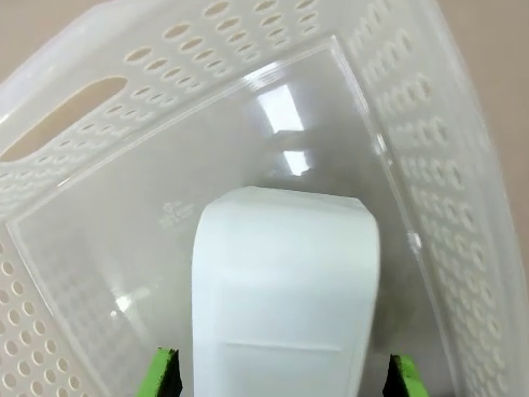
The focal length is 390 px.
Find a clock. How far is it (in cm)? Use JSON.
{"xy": [287, 287], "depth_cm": 9.1}
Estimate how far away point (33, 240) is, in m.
0.183
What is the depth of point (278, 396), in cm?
9.7
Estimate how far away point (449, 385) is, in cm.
17.6
